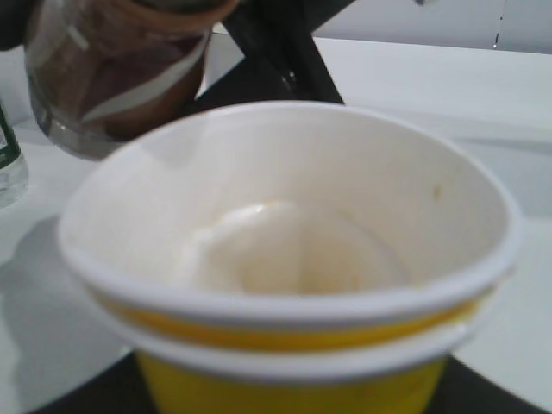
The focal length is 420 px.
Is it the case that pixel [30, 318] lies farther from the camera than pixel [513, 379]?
yes
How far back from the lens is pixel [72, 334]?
180 millimeters
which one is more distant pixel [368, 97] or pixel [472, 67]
pixel [472, 67]
